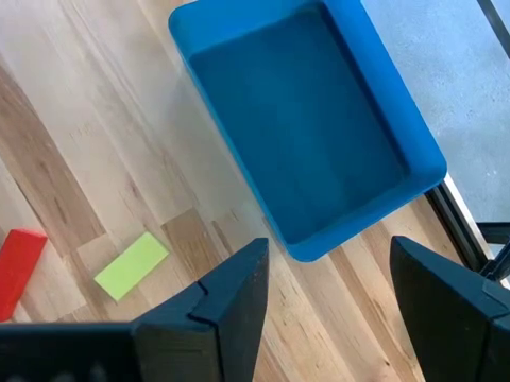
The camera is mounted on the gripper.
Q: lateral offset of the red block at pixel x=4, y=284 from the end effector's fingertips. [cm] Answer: I'd say 26.5 cm to the left.
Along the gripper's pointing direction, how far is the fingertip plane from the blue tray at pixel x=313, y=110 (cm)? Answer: Around 30.7 cm to go.
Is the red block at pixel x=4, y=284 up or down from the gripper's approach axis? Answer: Move the gripper down.
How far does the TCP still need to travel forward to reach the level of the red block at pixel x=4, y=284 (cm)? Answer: Something like 15.0 cm.
